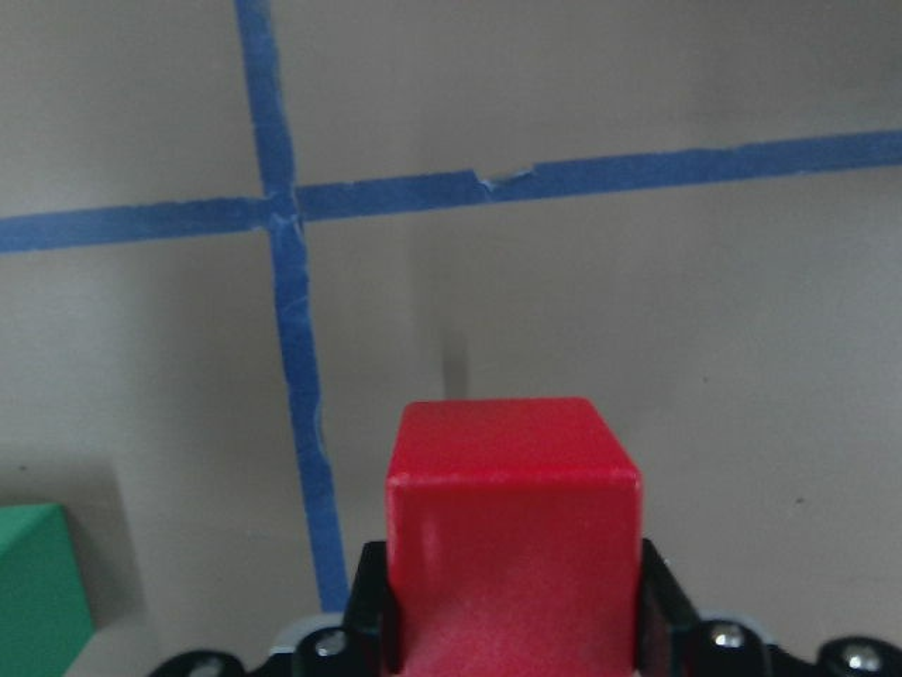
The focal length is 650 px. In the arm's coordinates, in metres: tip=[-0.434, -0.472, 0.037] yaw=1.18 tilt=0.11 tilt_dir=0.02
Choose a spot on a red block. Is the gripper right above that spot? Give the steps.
Red block: pixel (515, 494)
Going straight down, the gripper lands at: (505, 575)
Gap right in the picture ≈ 0.000 m
Gap up in the picture ≈ 0.032 m
Picture right, in the arm's axes = (cos(yaw), sin(yaw)) = (cos(1.18), sin(1.18)) = (0.381, 0.925)
Picture up, in the arm's axes = (-sin(yaw), cos(yaw)) = (-0.925, 0.381)
Move = gap right × picture right + gap up × picture up = 0.000 × (0.381, 0.925) + 0.032 × (-0.925, 0.381) = (-0.030, 0.012) m
Goal = tip + move = (-0.434, -0.472) + (-0.030, 0.012) = (-0.464, -0.460) m
Distance to move = √((-0.030)² + 0.012²) = 0.032 m
Lined up (within 0.02 m)? 0.032 ≥ 0.02, so no
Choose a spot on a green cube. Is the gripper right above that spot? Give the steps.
Green cube: pixel (45, 617)
Going straight down, the gripper lands at: (505, 575)
Gap right in the picture ≈ -0.131 m
Gap up in the picture ≈ -0.025 m
Picture right, in the arm's axes = (cos(yaw), sin(yaw)) = (cos(1.18), sin(1.18)) = (0.381, 0.925)
Picture up, in the arm's axes = (-sin(yaw), cos(yaw)) = (-0.925, 0.381)
Move = gap right × picture right + gap up × picture up = -0.131 × (0.381, 0.925) + (-0.025) × (-0.925, 0.381) = (-0.027, -0.131) m
Goal = tip + move = (-0.434, -0.472) + (-0.027, -0.131) = (-0.461, -0.603) m
Distance to move = √((-0.027)² + (-0.131)²) = 0.134 m
Lined up (within 0.02 m)? 0.134 ≥ 0.02, so no
